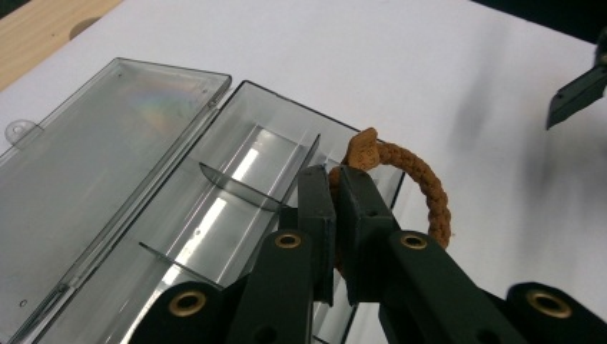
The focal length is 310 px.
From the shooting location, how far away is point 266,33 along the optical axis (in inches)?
11.65

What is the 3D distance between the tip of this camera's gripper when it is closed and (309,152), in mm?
111

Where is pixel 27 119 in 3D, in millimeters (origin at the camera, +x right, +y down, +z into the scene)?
(-195, -37, 218)

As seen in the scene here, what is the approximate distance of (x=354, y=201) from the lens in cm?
8.0

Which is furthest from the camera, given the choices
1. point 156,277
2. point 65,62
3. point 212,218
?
point 65,62

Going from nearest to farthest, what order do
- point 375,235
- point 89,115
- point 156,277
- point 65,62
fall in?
point 375,235
point 156,277
point 89,115
point 65,62

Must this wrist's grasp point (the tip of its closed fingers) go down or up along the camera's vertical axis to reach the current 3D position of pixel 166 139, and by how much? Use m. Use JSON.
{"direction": "up", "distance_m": 0.026}

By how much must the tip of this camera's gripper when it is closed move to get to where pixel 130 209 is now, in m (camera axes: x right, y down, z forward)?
(-0.099, 0.013, 0.047)

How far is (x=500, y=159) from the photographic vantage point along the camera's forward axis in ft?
0.840

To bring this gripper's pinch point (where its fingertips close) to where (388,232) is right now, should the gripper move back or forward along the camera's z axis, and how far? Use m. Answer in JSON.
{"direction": "back", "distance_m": 0.038}

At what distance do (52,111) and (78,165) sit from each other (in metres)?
0.060

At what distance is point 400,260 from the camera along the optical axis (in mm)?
64

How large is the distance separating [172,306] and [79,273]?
12.1 centimetres

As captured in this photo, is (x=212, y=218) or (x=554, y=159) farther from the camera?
(x=554, y=159)

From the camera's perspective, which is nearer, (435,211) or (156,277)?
(435,211)

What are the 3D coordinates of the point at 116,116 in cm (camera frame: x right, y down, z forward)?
(-13.8, -4.1, 22.9)

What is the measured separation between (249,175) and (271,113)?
0.155 feet

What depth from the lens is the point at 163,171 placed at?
0.172 m

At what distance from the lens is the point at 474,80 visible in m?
0.296

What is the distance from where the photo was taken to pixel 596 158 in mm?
268

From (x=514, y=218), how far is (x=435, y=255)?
0.214m

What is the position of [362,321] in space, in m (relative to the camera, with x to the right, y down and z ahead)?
(0.037, 0.092, 0.188)

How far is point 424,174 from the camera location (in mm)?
94

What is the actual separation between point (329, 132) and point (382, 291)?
14.6cm

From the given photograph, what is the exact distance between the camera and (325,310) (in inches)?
7.41

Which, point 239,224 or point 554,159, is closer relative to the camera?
point 239,224

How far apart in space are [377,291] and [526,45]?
1.230 feet
